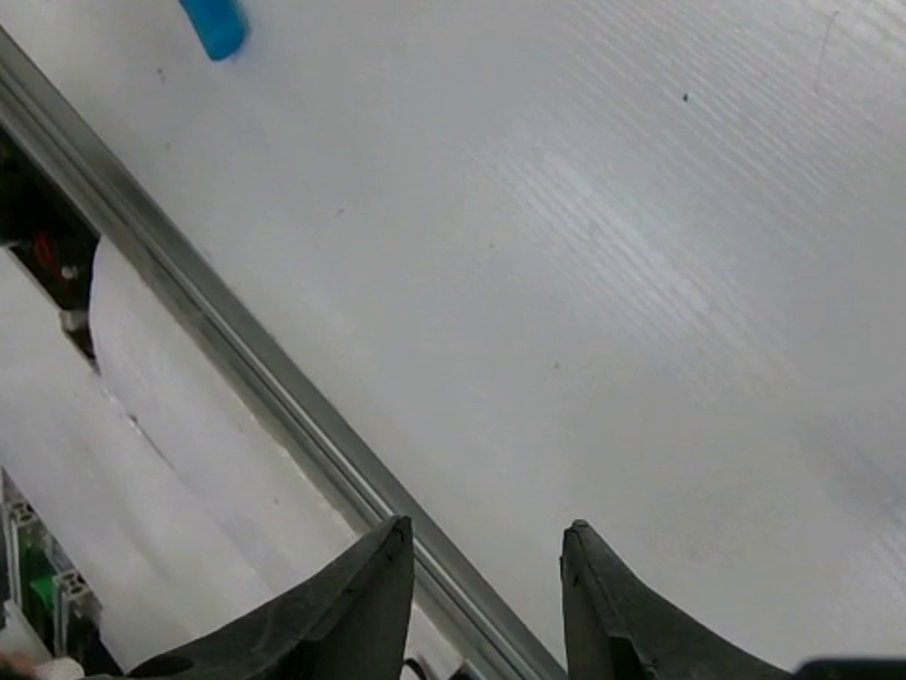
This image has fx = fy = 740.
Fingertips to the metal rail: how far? approx. 291 mm
